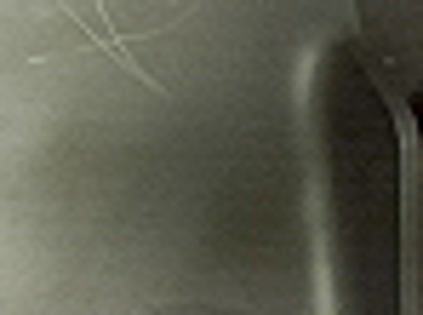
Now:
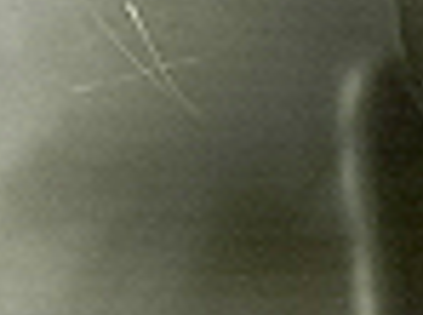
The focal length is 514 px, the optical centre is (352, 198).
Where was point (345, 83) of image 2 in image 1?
[301, 61]
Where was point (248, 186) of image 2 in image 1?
[206, 159]
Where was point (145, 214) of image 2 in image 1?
[103, 185]
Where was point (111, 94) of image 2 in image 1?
[68, 67]
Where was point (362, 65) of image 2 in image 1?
[320, 43]
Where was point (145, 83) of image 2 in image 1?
[100, 55]
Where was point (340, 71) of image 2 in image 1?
[297, 48]
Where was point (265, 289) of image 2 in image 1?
[224, 259]
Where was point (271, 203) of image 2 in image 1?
[229, 176]
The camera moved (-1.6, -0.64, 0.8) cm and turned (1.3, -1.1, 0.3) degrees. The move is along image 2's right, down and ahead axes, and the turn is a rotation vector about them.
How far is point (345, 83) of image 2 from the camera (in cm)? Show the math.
In image 1: (301, 61)
Lens distortion: small
With the camera's turn undone = (301, 61) rotated by (-1.3, 1.1, -0.3) degrees = (311, 74)
Disparity in x = 311 − 345 = -34 px
Pixels from centre = 311 − 352 = -41 px
Depth = (focal length × move right − pixels from centre × move ahead) ÷ disparity = (514 × (-1.6) − (-41) × 0.8) ÷ (-34) = (-822.4 − (-32.8)) ÷ (-34) = -789.6 ÷ (-34) = 23.2 cm
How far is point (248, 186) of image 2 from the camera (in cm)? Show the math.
In image 1: (206, 159)
Lens distortion: small
With the camera's turn undone = (206, 159) rotated by (-1.3, 1.1, -0.3) degrees = (217, 172)
Disparity in x = 217 − 248 = -31 px
Pixels from centre = 217 − 352 = -135 px
Depth = (focal length × move right − pixels from centre × move ahead) ÷ disparity = (514 × (-1.6) − (-135) × 0.8) ÷ (-31) = (-822.4 − (-108)) ÷ (-31) = -714.4 ÷ (-31) = 23.0 cm
